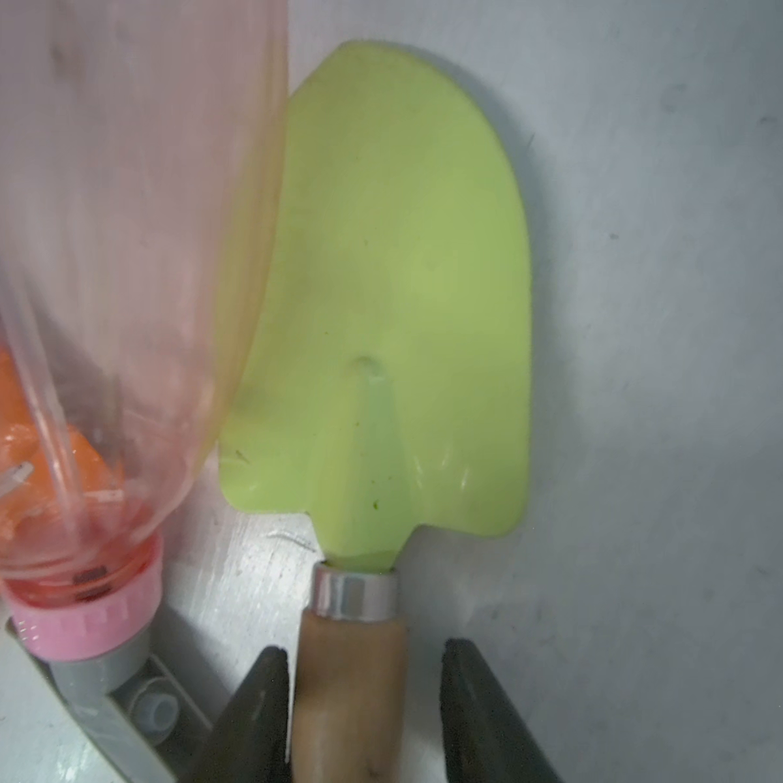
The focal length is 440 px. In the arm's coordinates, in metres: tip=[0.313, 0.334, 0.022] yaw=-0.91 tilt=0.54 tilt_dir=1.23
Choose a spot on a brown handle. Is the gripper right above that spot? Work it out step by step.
Brown handle: at (351, 678)
Where the gripper would land: (334, 655)
Error right in the picture ~ 0.006 m
Error up in the picture ~ 0.001 m
Picture right, in the arm's axes = (cos(yaw), sin(yaw)) = (cos(-0.91), sin(-0.91)) = (0.614, -0.790)
Picture up, in the arm's axes = (-sin(yaw), cos(yaw)) = (0.790, 0.614)
Move = error right * picture right + error up * picture up = 0.006 * (0.614, -0.790) + 0.001 * (0.790, 0.614) = (0.004, -0.004) m
New position = tip + move = (0.313, 0.334) + (0.004, -0.004) = (0.317, 0.330) m
Length of the move = sqrt(0.004**2 + (-0.004)**2) = 0.006 m
Lined up (within 0.02 m)? 0.006 < 0.02, so yes
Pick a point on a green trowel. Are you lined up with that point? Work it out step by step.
Green trowel: at (391, 272)
Where the gripper would land: (334, 655)
Error right in the picture ~ 0.011 m
Error up in the picture ~ 0.076 m
Picture right, in the arm's axes = (cos(yaw), sin(yaw)) = (cos(-0.91), sin(-0.91)) = (0.614, -0.790)
Picture up, in the arm's axes = (-sin(yaw), cos(yaw)) = (0.790, 0.614)
Move = error right * picture right + error up * picture up = 0.011 * (0.614, -0.790) + 0.076 * (0.790, 0.614) = (0.067, 0.038) m
New position = tip + move = (0.313, 0.334) + (0.067, 0.038) = (0.380, 0.372) m
Length of the move = sqrt(0.067**2 + 0.038**2) = 0.077 m
Lined up (within 0.02 m)? 0.077 >= 0.02, so no
